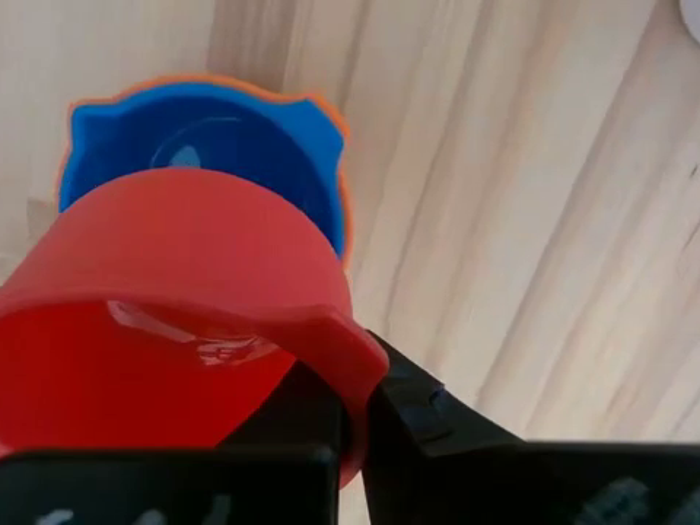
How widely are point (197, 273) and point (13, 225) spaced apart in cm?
15.8

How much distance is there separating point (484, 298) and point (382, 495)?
0.472ft

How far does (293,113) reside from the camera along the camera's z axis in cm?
12.4

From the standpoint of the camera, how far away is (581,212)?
19.6 centimetres

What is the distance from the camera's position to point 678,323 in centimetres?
21.9

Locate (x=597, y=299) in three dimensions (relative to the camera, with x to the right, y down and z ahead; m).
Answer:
(0.104, 0.016, 0.212)

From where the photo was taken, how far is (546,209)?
0.194 m

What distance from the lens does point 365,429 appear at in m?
0.082

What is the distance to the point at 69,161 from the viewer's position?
0.387 feet

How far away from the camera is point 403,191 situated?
0.187 meters

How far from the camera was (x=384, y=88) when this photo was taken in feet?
0.565

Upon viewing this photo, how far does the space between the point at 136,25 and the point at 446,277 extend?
151 millimetres

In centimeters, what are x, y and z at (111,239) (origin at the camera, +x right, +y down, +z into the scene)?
(-4.0, -0.4, 7.6)

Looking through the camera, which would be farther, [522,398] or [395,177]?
[522,398]

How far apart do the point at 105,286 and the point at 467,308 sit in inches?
6.56

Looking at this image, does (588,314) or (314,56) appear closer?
(314,56)

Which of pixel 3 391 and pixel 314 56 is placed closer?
pixel 3 391

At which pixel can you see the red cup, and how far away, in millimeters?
[133, 350], 119 millimeters

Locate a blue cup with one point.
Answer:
(206, 146)
